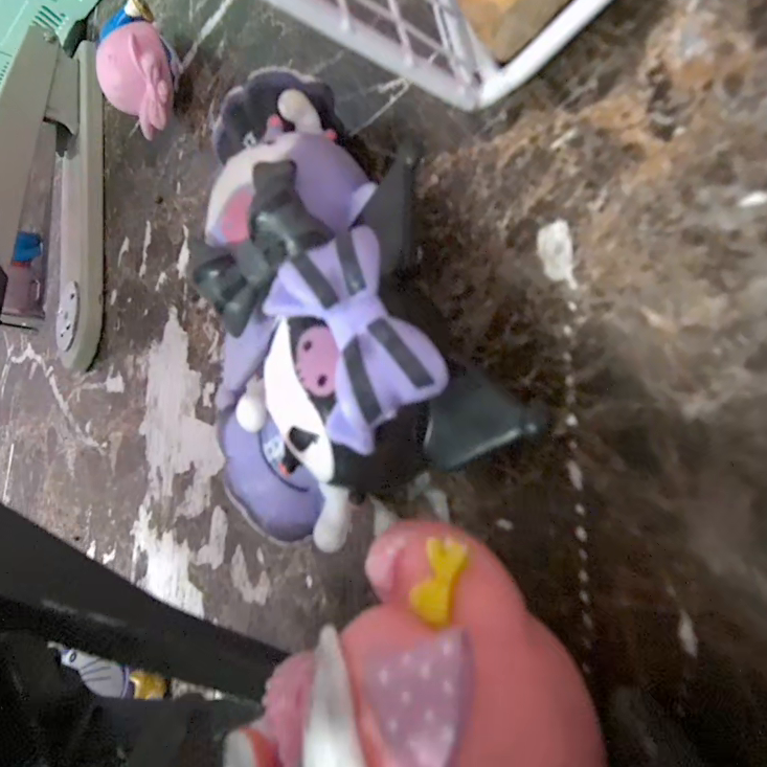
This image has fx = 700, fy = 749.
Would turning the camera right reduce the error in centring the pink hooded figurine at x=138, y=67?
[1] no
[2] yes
[1]
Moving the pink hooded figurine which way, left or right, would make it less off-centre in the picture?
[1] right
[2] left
[1]
